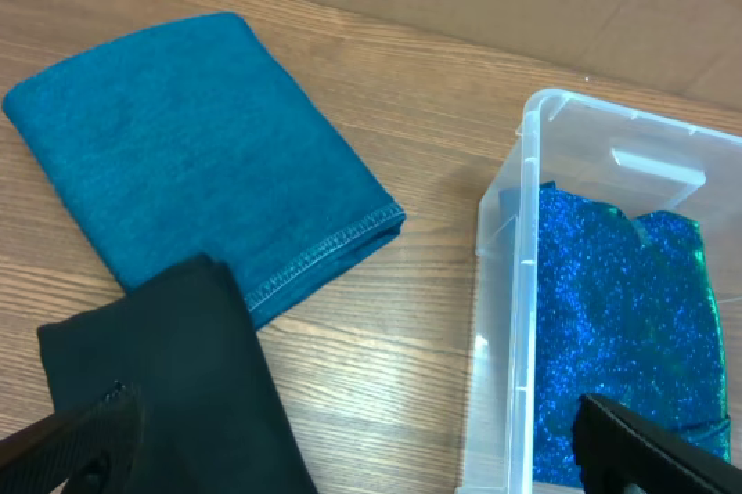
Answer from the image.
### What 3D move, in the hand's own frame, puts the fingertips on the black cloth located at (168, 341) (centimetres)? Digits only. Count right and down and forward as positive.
[-12, +11, +16]

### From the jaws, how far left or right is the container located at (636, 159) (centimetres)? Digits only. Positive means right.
+24

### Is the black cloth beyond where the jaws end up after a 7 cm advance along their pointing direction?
yes

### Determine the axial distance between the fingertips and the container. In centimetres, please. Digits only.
31

